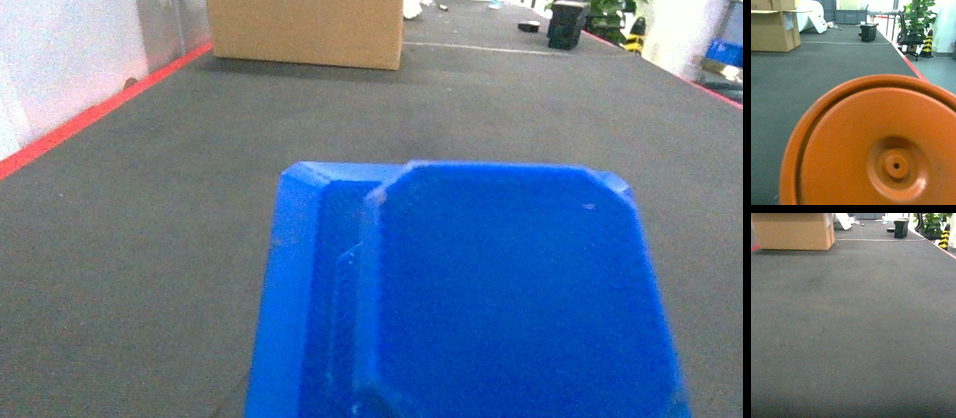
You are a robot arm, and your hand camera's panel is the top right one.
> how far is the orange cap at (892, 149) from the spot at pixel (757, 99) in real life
62.0cm
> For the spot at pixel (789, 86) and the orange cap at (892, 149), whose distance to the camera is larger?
the spot at pixel (789, 86)
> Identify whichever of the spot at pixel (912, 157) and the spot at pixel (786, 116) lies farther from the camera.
the spot at pixel (786, 116)
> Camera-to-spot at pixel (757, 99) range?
59.0cm
